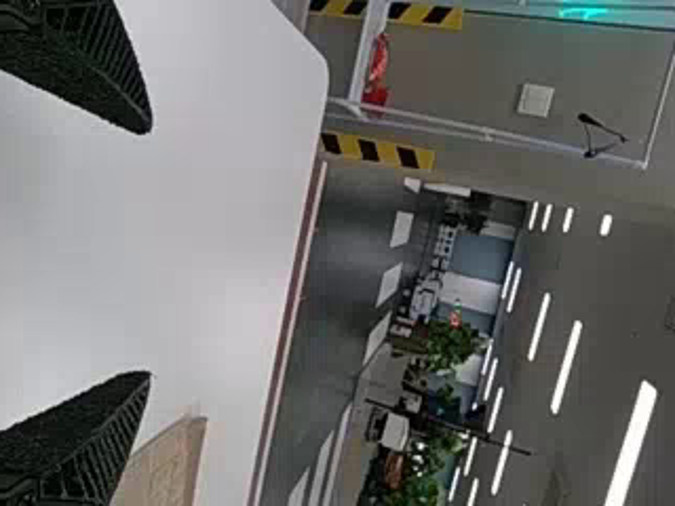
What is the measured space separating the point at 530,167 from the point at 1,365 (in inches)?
80.00

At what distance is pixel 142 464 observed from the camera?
1.243ft

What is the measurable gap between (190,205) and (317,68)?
0.27 m

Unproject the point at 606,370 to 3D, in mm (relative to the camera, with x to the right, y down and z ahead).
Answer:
(2805, 1222, 4746)

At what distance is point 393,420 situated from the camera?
7.27 metres

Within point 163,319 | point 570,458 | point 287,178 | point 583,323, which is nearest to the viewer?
point 163,319

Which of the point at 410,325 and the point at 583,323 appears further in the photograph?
the point at 410,325

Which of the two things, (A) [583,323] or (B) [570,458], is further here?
(A) [583,323]

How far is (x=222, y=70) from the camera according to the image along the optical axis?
1.187 ft

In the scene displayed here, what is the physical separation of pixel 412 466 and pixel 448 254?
257.36 inches

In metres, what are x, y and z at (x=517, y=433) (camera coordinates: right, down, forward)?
(3.177, 3.180, 8.031)

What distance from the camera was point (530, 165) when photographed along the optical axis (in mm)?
1951

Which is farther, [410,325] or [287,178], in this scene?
[410,325]

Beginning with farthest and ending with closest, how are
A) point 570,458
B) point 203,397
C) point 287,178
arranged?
point 570,458, point 287,178, point 203,397

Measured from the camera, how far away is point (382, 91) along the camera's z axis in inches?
77.55

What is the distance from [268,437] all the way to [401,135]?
243.0 cm

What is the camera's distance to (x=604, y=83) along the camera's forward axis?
185.8cm

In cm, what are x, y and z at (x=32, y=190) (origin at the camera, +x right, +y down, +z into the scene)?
(-15.6, -3.2, 23.1)

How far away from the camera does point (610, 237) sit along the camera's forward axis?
5672mm

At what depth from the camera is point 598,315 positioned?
5.43m

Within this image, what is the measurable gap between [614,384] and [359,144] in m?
3.86

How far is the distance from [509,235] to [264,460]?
1233.4cm

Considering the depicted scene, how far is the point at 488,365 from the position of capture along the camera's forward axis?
12978 millimetres
